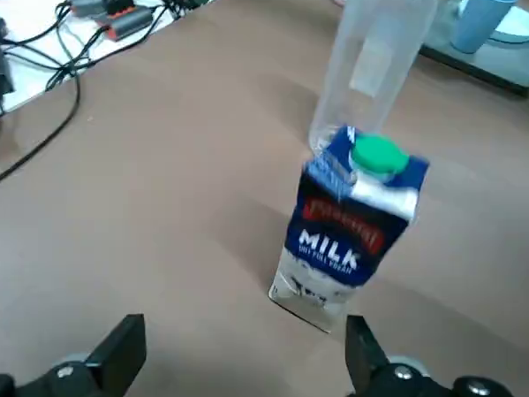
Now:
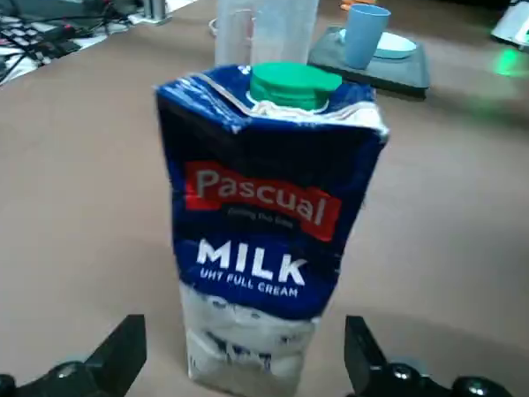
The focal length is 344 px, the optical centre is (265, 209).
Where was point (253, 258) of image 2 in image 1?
[330, 246]
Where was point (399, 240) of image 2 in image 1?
[445, 237]
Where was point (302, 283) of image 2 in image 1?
[354, 268]
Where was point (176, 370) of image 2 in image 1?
[261, 290]
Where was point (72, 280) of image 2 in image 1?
[200, 215]
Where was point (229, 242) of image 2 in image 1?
[318, 234]
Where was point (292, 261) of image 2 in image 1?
[353, 254]
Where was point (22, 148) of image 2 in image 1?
[166, 102]
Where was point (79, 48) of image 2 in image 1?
[207, 0]
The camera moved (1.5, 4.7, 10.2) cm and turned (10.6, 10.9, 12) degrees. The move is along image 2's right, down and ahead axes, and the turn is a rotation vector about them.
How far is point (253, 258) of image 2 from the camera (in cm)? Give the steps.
Match in image 1: (330, 246)
Lens distortion: small
Without the rotation = (330, 246) rotated by (-10.6, -10.9, -12) degrees = (278, 303)
Disparity in y = 303 - 258 = 45 px
Pixels from centre = 303 - 209 = 94 px
Depth = (focal length * move down - pixels from centre * move ahead) / disparity = (344 * 4.7 - 94 * 10.2) / 45 = (1616.8 - 958.8) / 45 = 658 / 45 = 14.6 cm
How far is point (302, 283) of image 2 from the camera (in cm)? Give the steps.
Match in image 1: (354, 268)
Lens distortion: small
Without the rotation = (354, 268) rotated by (-10.6, -10.9, -12) degrees = (306, 319)
Disparity in y = 319 - 283 = 36 px
Pixels from centre = 319 - 209 = 110 px
Depth = (focal length * move down - pixels from centre * move ahead) / disparity = (344 * 4.7 - 110 * 10.2) / 36 = (1616.8 - 1122) / 36 = 494.8 / 36 = 13.7 cm
